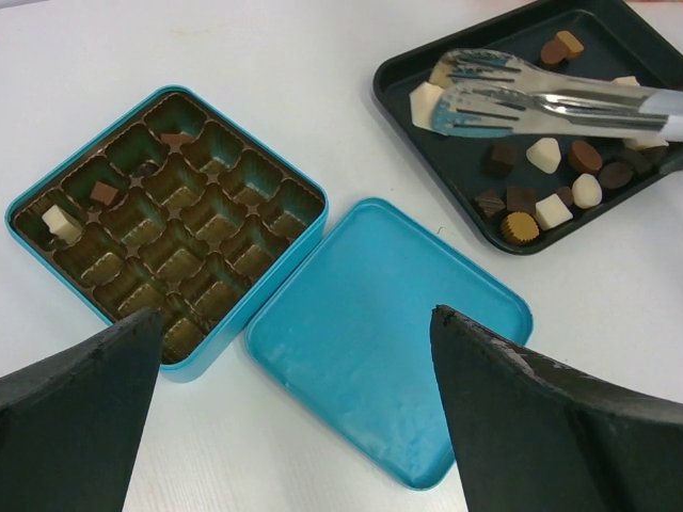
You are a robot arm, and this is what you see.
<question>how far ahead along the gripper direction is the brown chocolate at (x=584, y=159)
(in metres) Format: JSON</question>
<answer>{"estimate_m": 0.28}</answer>
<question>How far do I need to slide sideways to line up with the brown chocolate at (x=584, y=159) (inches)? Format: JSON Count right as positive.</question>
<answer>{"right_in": 11}</answer>
